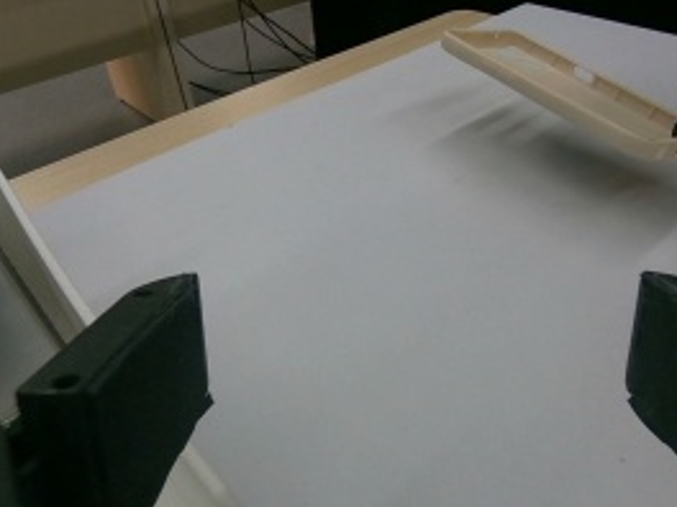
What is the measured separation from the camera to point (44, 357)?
0.246 metres

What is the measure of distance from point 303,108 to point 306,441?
0.309m

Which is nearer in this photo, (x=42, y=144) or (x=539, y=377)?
(x=539, y=377)

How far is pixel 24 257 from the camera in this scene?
23.4 centimetres

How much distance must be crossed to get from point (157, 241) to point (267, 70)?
2.026 meters

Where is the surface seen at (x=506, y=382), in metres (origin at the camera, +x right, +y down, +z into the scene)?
(0.071, 0.055, 0.230)

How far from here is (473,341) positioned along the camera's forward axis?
0.819 ft

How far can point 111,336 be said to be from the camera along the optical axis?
77 mm

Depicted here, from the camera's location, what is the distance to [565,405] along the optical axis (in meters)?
0.219

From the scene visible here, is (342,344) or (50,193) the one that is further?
(50,193)

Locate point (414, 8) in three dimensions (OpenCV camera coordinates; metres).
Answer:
(0.201, -0.645, 1.461)

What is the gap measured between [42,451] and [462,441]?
0.570ft

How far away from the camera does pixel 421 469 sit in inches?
8.01

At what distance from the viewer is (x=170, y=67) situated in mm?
1691

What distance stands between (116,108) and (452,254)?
2.093 metres

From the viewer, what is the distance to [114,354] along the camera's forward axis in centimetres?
7.2

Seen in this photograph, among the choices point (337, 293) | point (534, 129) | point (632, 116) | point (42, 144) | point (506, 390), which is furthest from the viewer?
point (42, 144)
